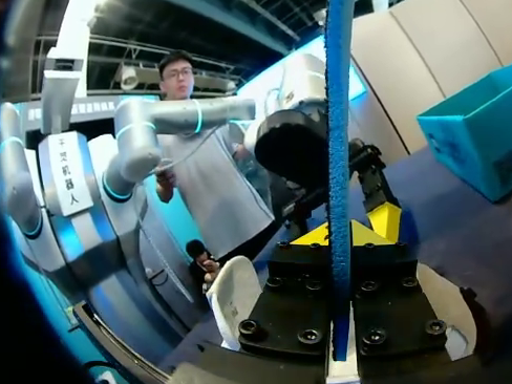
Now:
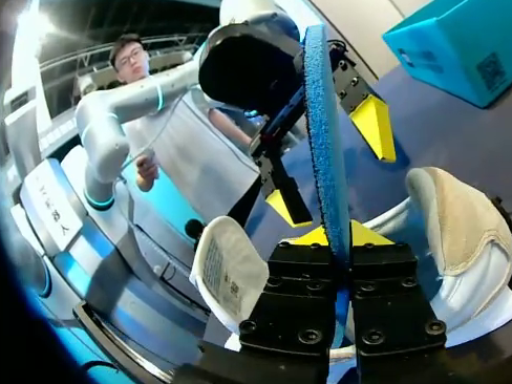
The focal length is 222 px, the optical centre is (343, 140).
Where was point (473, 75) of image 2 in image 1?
[489, 171]
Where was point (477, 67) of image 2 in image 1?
[494, 164]
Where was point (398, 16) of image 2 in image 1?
[437, 92]
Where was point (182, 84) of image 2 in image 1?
[221, 116]
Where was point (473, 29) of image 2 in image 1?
[496, 129]
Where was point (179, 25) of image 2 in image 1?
[230, 54]
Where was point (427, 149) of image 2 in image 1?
[435, 235]
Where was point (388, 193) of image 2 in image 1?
hidden
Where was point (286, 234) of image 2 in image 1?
hidden
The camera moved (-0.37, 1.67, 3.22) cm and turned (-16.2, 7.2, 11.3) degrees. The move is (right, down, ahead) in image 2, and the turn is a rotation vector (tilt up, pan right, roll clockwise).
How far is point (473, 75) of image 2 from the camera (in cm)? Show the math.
Same point in image 1: (489, 171)
Lens distortion: too large to triangulate
Depth ~ 24.8 cm
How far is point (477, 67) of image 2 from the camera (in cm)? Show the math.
Same point in image 1: (494, 164)
Lens distortion: too large to triangulate
Depth ~ 24.2 cm
